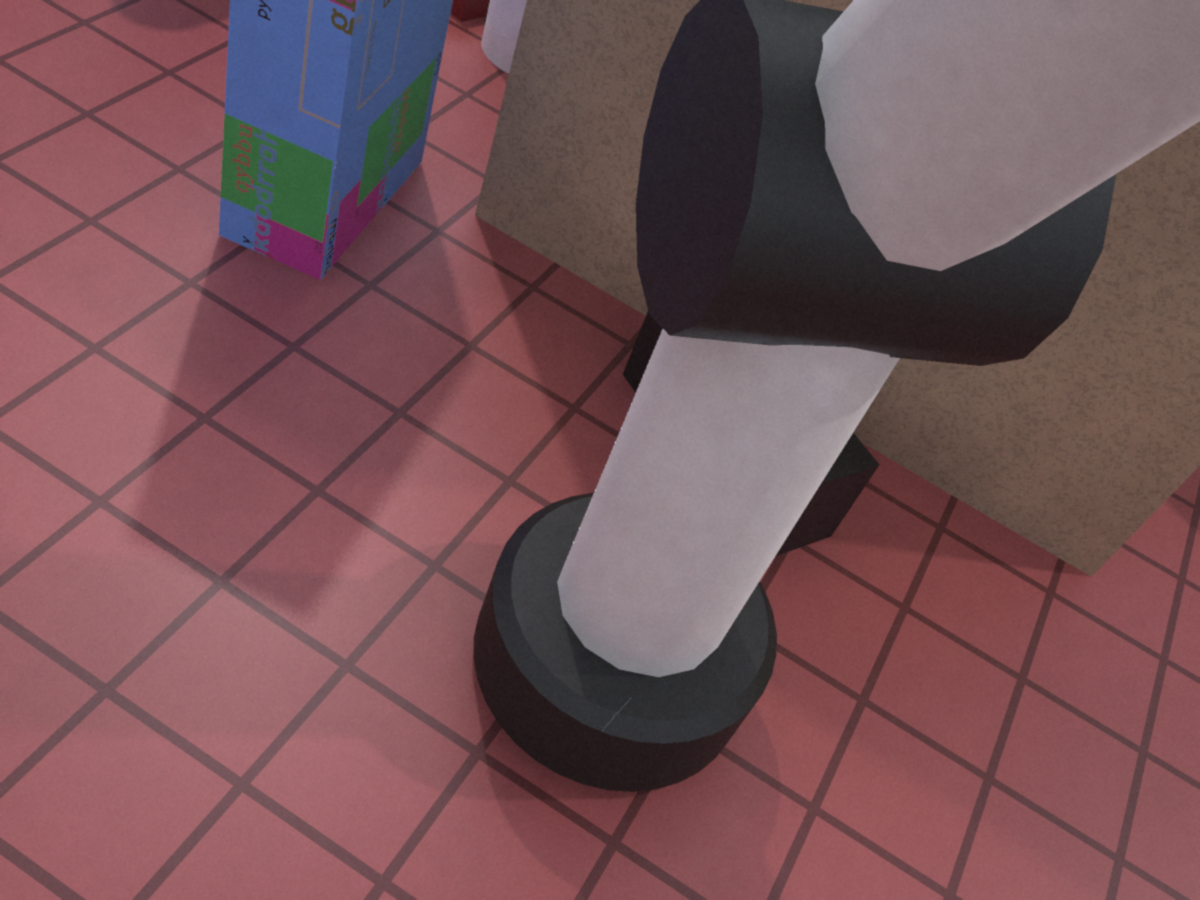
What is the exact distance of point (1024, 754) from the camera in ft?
1.201

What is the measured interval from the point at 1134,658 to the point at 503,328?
0.241 m

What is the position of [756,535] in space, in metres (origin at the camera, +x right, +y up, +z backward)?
(0.034, -0.019, -0.266)

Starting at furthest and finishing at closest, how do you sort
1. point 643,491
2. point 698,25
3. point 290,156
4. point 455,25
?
point 455,25 → point 290,156 → point 643,491 → point 698,25

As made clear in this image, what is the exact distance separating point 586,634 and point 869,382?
0.352ft

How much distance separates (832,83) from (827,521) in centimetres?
22.4

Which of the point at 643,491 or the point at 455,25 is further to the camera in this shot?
the point at 455,25

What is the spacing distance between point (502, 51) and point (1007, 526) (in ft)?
0.958

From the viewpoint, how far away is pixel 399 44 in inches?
15.42

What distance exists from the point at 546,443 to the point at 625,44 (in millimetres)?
131

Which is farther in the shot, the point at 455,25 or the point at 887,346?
the point at 455,25

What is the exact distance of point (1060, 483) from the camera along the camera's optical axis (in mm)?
408

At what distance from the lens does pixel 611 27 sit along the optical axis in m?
0.390

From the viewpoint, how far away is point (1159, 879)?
350 millimetres

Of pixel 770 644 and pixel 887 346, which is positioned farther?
pixel 770 644

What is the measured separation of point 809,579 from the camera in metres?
0.389

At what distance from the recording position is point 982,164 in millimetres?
169

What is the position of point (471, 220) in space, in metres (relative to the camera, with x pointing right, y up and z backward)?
(-0.049, 0.087, -0.462)

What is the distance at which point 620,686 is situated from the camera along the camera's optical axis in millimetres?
302

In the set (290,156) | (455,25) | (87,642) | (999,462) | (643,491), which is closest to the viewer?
(643,491)

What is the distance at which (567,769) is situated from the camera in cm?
31.3

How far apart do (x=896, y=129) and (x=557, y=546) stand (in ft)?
0.576

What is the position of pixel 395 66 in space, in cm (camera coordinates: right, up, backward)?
(-6.7, 12.5, -39.7)
